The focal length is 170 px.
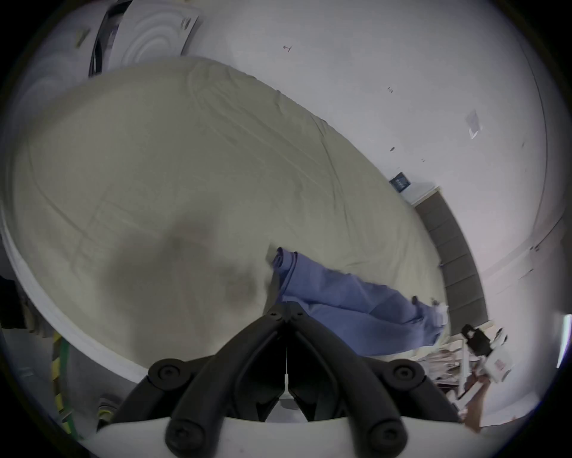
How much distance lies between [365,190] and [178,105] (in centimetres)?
58.6

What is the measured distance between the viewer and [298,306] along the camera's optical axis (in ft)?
0.320

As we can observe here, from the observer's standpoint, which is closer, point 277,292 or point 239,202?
point 277,292

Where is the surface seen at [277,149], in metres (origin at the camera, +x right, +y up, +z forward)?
(-0.017, 0.165, 0.326)

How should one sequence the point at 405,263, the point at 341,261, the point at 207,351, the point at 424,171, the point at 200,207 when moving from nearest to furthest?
1. the point at 207,351
2. the point at 200,207
3. the point at 341,261
4. the point at 405,263
5. the point at 424,171

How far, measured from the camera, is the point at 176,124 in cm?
20.6

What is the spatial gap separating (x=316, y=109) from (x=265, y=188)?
3.192 ft

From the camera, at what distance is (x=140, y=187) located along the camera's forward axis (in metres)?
0.143

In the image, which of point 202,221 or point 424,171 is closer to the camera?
point 202,221

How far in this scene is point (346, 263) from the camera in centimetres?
28.9

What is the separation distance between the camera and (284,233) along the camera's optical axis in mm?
237

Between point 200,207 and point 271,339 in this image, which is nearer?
point 271,339

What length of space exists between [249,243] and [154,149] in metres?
0.187

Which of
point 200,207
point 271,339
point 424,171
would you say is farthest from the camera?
point 424,171

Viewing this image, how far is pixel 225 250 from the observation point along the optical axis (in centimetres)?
17.7

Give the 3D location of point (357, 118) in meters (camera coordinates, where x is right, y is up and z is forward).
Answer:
(0.466, 0.726, 0.887)

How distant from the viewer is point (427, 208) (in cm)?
110.3

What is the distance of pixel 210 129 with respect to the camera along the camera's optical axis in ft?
0.794

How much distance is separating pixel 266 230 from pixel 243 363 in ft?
0.587

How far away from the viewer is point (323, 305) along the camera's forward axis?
207 millimetres

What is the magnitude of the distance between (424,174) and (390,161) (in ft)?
1.211

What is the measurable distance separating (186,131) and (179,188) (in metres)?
0.119

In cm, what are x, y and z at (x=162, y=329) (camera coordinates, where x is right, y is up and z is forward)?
(-10.5, -8.5, 10.3)
